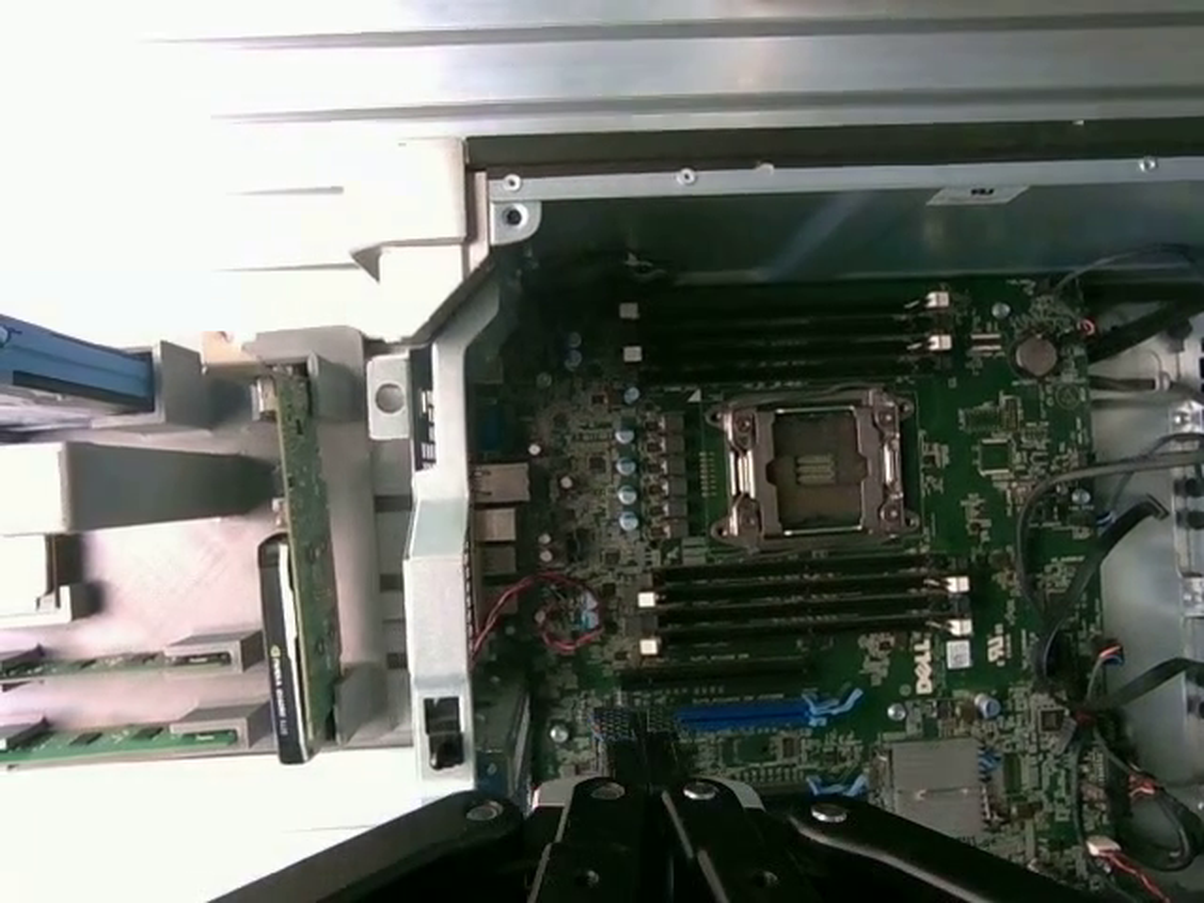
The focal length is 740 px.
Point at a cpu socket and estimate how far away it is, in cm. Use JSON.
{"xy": [813, 459], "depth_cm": 35.9}
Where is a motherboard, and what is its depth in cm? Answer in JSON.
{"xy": [749, 493], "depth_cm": 35.3}
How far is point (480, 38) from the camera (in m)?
0.382
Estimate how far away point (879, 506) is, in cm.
35.7
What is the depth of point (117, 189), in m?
0.376
